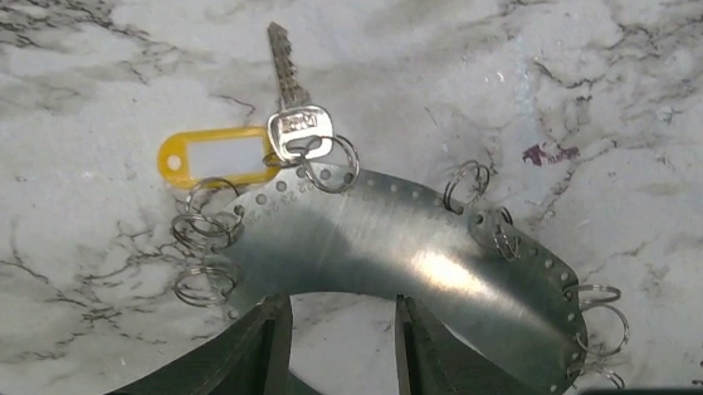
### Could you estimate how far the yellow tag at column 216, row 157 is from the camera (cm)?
19.5 centimetres.

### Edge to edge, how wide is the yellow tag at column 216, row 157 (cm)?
1.9 centimetres.

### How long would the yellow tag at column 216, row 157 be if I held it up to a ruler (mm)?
45 millimetres.

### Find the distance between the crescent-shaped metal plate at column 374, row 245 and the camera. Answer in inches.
8.2 inches.

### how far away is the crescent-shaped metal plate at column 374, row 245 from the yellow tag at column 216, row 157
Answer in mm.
73 millimetres.

